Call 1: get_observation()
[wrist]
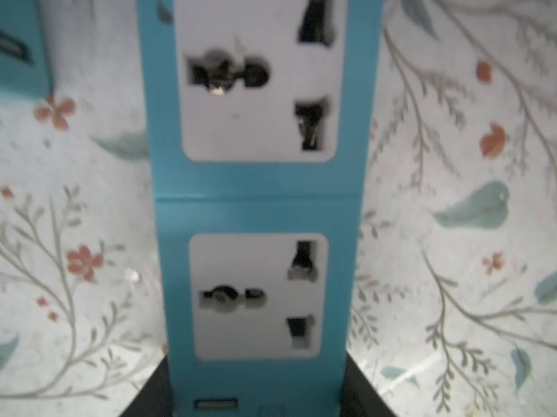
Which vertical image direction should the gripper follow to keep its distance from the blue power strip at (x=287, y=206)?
Down.
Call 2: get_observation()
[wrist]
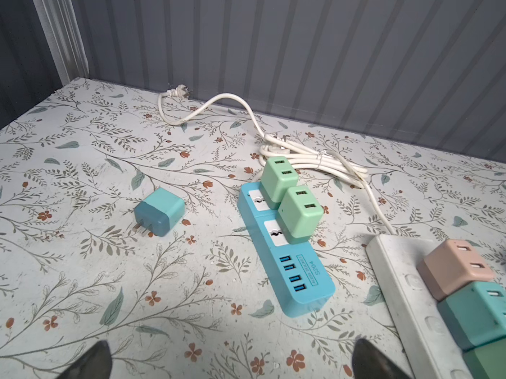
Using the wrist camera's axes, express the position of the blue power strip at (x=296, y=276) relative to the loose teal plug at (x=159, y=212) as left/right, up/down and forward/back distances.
Right 14.6 centimetres, down 6.0 centimetres and back 3.2 centimetres.
